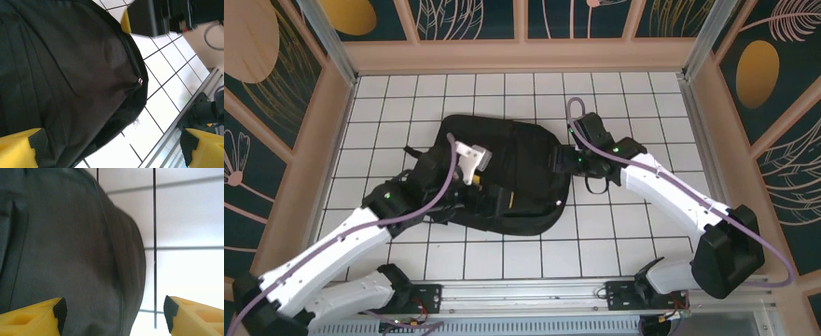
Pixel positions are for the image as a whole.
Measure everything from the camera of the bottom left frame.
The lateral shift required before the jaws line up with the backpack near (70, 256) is 2.2 inches left.
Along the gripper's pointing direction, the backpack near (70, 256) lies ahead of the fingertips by 3.6 inches.
